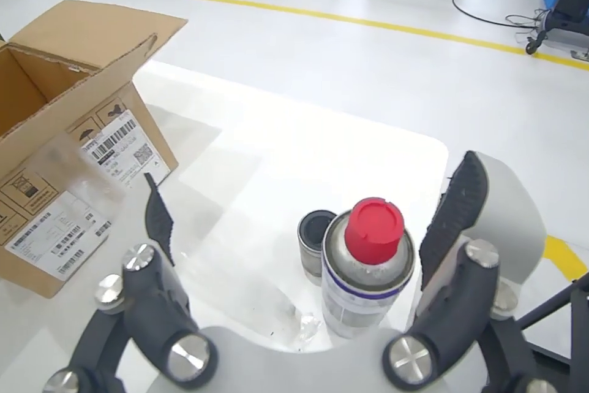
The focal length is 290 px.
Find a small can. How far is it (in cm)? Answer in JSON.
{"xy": [312, 226], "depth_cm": 30.7}
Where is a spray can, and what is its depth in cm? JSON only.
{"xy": [367, 244], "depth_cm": 16.7}
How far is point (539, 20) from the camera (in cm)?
213.9
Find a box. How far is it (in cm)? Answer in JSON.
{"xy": [5, 208], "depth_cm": 26.1}
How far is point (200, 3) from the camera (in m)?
2.688
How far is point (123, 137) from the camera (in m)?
0.355
